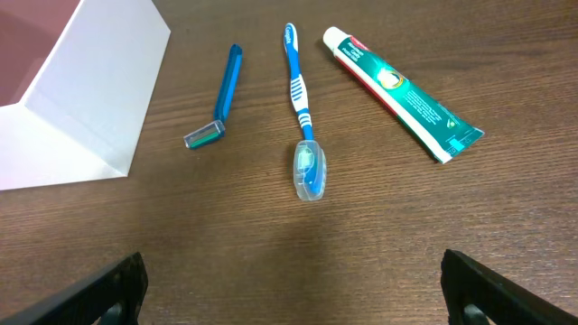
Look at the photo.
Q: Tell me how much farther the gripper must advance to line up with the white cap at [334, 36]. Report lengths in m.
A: That'd be 0.193 meters.
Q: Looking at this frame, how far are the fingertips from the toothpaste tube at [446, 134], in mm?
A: Distance is 152 millimeters.
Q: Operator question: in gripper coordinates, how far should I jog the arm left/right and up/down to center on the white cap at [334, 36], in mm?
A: The gripper should go 39 millimeters to the right and 65 millimeters up.
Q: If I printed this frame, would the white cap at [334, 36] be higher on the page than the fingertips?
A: Yes.
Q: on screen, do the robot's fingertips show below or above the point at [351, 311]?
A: The robot's fingertips appear above the point at [351, 311] in the camera image.
